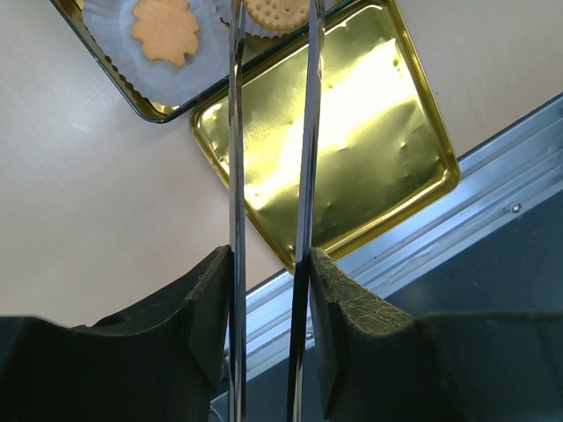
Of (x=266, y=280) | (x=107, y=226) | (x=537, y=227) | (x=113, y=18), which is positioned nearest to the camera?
(x=113, y=18)

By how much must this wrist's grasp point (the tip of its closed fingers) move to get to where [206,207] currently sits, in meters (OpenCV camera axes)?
(-0.060, -0.023, 0.141)

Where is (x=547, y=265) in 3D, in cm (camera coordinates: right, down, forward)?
(28.8, 5.5, 37.2)

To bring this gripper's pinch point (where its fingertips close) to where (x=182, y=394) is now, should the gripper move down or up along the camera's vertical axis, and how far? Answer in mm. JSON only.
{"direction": "down", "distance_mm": 24}

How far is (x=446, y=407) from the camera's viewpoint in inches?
1.24

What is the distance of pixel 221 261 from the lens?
12.4 cm

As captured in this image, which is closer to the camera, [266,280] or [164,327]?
[164,327]

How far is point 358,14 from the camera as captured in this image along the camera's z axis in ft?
0.82

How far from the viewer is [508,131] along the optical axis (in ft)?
1.02

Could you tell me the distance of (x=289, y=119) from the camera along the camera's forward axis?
27.4 centimetres

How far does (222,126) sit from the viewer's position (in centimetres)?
26.6

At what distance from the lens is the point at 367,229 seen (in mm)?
321

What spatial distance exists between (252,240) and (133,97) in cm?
15.0

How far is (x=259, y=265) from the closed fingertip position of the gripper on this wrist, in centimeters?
17.3

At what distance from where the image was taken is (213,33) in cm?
22.7

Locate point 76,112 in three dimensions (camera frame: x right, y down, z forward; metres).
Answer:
(-0.152, -0.075, 0.249)

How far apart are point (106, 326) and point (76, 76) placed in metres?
0.24

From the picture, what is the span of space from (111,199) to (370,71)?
231 millimetres

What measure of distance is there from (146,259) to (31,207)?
9.6 centimetres

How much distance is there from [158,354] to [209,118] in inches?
8.90

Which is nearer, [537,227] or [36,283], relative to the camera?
[36,283]

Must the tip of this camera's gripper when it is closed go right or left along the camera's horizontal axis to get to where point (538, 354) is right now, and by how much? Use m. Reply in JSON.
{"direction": "right", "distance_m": 0.029}

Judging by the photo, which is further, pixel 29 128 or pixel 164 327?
pixel 29 128

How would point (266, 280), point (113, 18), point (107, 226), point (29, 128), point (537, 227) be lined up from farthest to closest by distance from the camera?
point (537, 227), point (266, 280), point (107, 226), point (29, 128), point (113, 18)

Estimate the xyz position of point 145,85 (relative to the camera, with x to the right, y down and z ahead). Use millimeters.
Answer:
(-94, -88, 231)

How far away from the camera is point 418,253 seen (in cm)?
34.1

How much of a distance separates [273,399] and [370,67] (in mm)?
346
